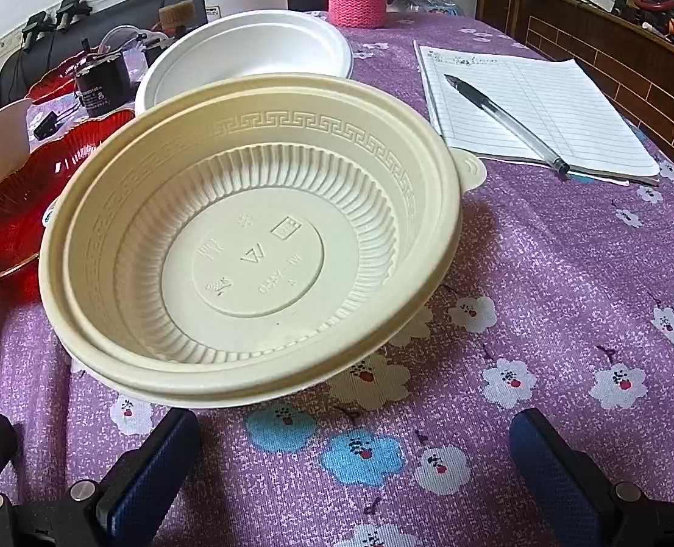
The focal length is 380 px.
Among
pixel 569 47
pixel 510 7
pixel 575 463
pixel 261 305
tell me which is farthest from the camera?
pixel 510 7

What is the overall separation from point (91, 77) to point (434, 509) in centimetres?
43.3

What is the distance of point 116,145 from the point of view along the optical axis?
0.137 m

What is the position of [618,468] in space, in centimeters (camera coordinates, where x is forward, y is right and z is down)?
(8.7, 9.5, 6.4)

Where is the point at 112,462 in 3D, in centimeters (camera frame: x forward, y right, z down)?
(10.0, -7.9, 6.3)

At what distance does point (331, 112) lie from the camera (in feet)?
0.508

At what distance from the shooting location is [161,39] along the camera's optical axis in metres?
0.283

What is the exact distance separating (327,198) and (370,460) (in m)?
0.113

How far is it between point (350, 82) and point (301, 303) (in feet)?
0.313

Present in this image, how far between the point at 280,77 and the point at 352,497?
168mm

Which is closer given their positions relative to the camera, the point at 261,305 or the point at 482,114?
the point at 261,305

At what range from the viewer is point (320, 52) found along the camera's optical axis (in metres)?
0.226

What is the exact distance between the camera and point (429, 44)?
0.362 metres

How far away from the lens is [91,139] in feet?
0.735

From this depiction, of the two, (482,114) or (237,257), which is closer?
(237,257)

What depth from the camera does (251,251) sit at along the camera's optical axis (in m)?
0.158

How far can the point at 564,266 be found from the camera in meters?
0.145

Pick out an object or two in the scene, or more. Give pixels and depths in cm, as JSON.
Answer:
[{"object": "white bowl", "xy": [249, 52], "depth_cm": 23.3}, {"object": "pen", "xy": [507, 122], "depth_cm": 22.3}, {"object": "lined notebook", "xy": [536, 120], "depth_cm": 22.8}]
